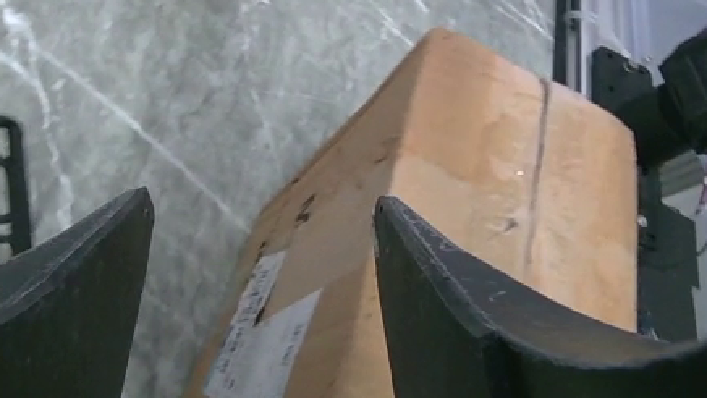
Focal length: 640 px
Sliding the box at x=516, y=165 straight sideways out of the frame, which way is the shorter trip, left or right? right
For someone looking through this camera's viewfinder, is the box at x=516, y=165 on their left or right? right
